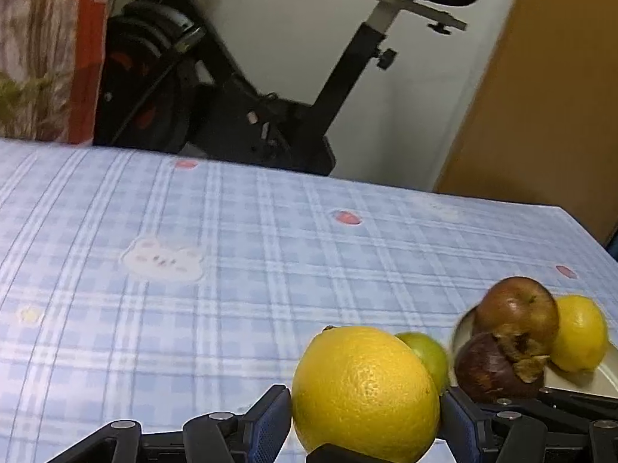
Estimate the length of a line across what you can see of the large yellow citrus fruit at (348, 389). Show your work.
Physical size ≈ 5.1 cm
Edge pixels: (292, 382), (440, 403)
Size in the image = √((440 − 292)² + (403 − 382)²) = 149 px
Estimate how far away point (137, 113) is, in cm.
100.9
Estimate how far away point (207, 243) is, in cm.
33.0
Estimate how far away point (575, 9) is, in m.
0.491
